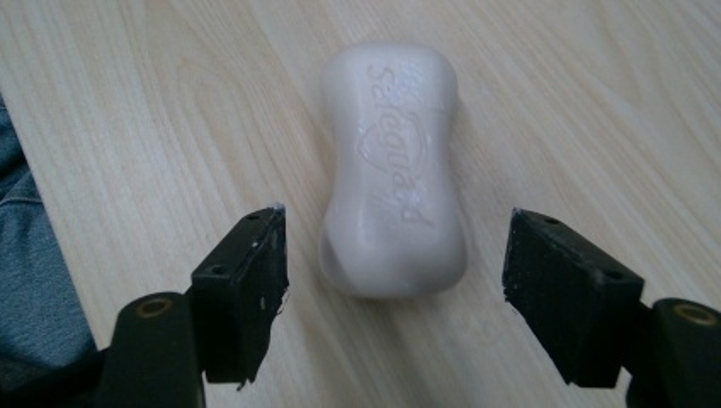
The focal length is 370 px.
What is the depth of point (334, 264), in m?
0.121
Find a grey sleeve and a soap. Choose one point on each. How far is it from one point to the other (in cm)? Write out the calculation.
Grey sleeve: pixel (34, 281), depth ≈ 21.1 cm
Soap: pixel (393, 170), depth ≈ 12.0 cm
Gap in the image plane ≈ 20.6 cm
Depth gap = 21.1 − 12.0 = 9.1 cm
Distance = √(gap in the image plane² + depth gap²) = √(20.6² + 9.1²) = 22.5 cm
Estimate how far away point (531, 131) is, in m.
0.161
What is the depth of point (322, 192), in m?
0.149
